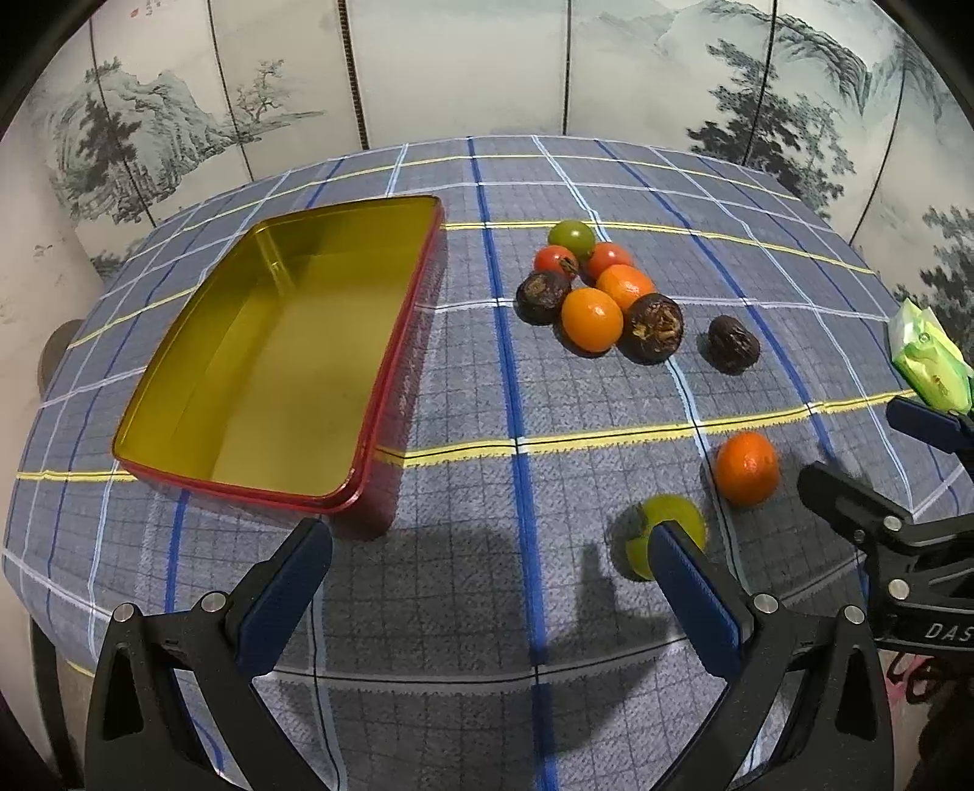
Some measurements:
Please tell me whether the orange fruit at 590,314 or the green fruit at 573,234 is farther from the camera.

green fruit

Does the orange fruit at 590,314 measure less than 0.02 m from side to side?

No

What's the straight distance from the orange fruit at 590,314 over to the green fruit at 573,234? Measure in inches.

3

